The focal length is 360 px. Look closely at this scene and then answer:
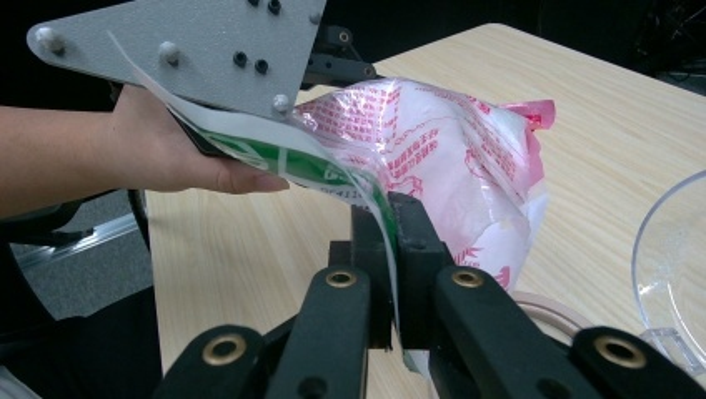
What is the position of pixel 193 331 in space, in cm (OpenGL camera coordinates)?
(-12.4, -10.4, -28.2)

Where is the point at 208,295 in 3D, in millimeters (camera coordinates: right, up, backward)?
(-121, -81, -304)

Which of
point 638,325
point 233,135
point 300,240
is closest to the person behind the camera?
point 233,135

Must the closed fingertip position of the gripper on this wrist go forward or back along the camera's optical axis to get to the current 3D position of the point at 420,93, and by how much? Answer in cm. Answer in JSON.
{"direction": "forward", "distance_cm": 4.7}

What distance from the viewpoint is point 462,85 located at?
0.482m

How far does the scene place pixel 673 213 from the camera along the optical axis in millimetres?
131

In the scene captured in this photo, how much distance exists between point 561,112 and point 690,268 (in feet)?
0.704

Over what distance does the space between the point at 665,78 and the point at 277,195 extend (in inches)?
68.46

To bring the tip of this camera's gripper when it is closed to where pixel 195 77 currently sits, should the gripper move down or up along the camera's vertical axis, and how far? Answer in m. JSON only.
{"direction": "up", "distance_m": 0.044}

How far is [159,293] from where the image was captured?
312 mm

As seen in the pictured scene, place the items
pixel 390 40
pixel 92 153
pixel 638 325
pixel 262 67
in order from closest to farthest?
pixel 262 67, pixel 92 153, pixel 638 325, pixel 390 40

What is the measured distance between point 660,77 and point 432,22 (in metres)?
0.955

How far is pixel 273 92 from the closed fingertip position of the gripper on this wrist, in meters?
0.056

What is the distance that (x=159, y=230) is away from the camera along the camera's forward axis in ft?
1.209

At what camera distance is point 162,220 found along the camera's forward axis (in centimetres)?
37.8

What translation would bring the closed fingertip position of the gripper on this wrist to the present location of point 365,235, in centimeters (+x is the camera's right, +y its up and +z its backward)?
(-0.6, -0.2, 2.7)

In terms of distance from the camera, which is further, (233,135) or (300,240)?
(300,240)

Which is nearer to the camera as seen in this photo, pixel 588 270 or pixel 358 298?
pixel 358 298

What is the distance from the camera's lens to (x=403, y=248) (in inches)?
3.10

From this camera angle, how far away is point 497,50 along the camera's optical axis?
54.0 centimetres

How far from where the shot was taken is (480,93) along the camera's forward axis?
0.463 meters

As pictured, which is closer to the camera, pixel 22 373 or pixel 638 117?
pixel 22 373

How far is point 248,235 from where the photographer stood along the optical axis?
34.6 cm

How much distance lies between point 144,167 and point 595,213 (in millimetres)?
342

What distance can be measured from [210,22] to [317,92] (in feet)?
1.385

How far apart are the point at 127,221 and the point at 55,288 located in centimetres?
30.9

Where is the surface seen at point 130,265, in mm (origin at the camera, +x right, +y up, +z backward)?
(-780, -233, -1266)
